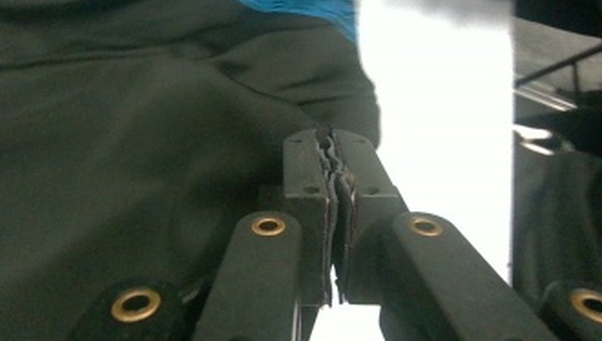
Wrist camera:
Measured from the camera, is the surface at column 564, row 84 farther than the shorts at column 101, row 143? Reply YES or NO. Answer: YES
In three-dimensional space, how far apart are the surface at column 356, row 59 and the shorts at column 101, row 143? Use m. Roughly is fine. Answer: 0.15m
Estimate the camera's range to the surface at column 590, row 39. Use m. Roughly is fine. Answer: 1.38m
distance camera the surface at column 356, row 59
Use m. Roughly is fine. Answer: 0.24m
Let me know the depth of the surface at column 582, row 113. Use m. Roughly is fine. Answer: 0.34m
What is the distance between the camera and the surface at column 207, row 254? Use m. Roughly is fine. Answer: 0.17m
